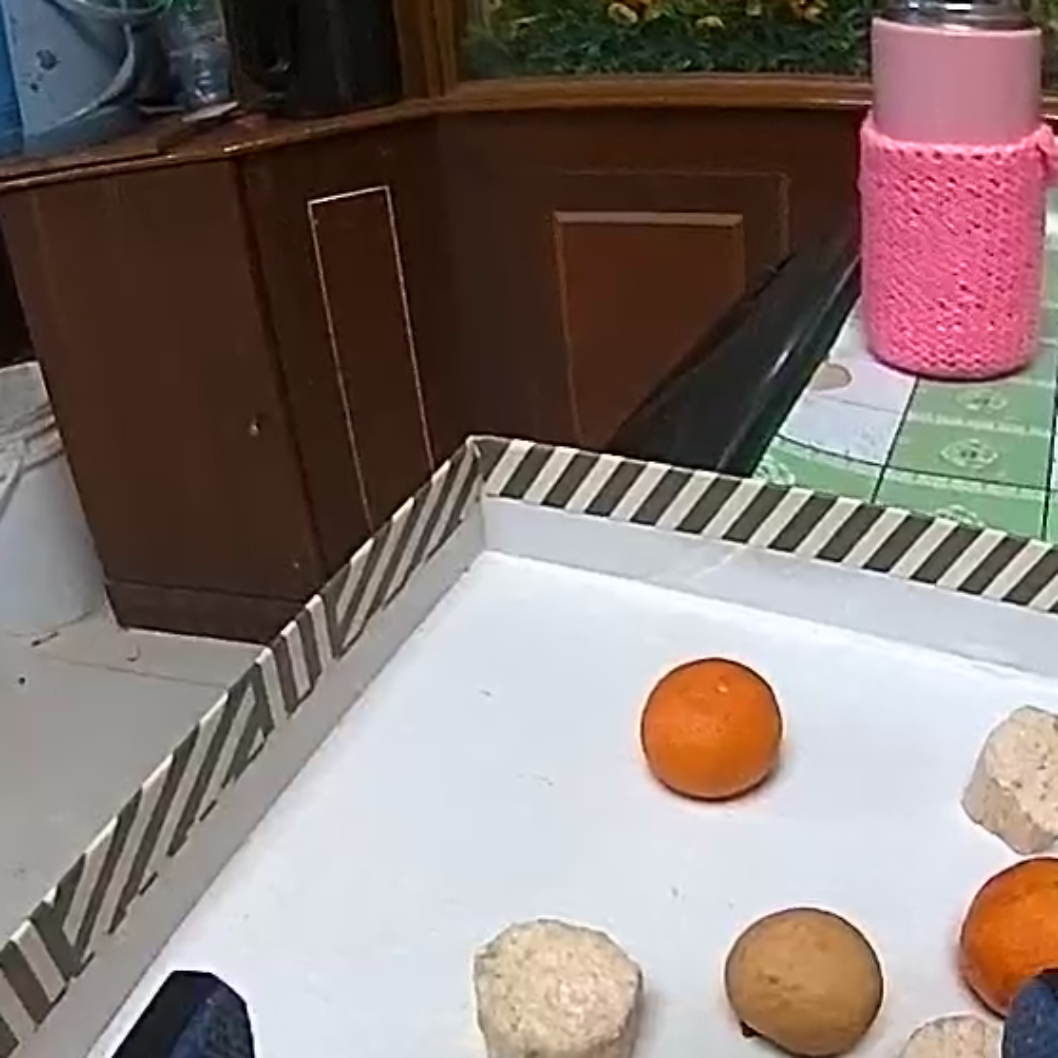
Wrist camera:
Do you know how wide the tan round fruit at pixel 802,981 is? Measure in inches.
1.1 inches

